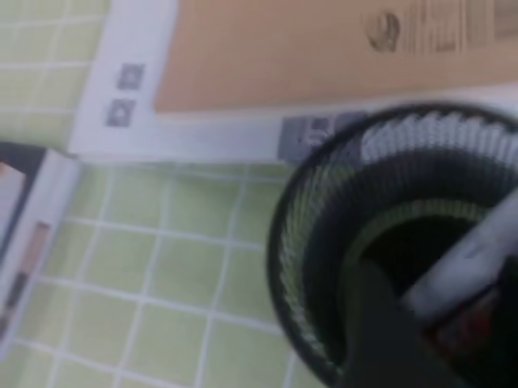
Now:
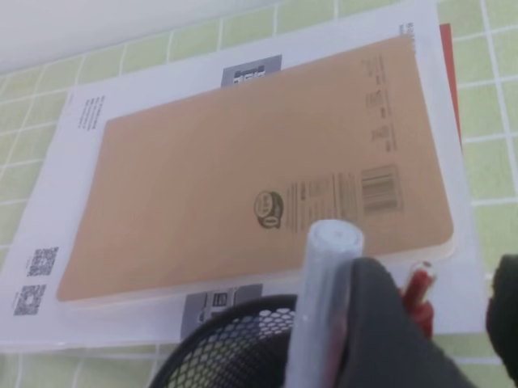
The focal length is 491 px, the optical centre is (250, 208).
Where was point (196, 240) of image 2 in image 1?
[298, 61]
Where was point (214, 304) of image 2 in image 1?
[312, 127]
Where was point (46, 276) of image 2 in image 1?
[135, 91]
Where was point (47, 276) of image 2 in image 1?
[136, 91]
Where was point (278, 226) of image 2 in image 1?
[393, 49]
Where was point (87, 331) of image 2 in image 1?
[180, 145]
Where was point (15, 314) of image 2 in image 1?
[106, 124]
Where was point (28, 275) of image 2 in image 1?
[116, 89]
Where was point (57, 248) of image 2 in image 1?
[144, 65]
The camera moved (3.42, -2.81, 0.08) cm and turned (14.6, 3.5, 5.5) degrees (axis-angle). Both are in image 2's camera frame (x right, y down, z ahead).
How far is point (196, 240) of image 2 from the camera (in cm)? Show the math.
Match in image 1: (298, 61)
Lens distortion: small
Without the rotation = (298, 61) rotated by (-14.6, -3.5, -5.5) degrees = (259, 188)
Shift in x = 259 - 196 = 63 px
Pixels from centre = 259 - 250 = 9 px
Depth = (focal length * move right - pixels from centre * move ahead) / shift = (491 * 3.42 - 9 * 0.08) / 63 = (1679.22 - 0.72) / 63 = 1678.5 / 63 = 26.6 cm
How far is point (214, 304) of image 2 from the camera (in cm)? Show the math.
Match in image 1: (312, 127)
Lens distortion: small
Without the rotation = (312, 127) rotated by (-14.6, -3.5, -5.5) degrees = (279, 249)
Shift in x = 279 - 214 = 65 px
Pixels from centre = 279 - 250 = 29 px
Depth = (focal length * move right - pixels from centre * move ahead) / shift = (491 * 3.42 - 29 * 0.08) / 65 = (1679.22 - 2.32) / 65 = 1676.9 / 65 = 25.8 cm
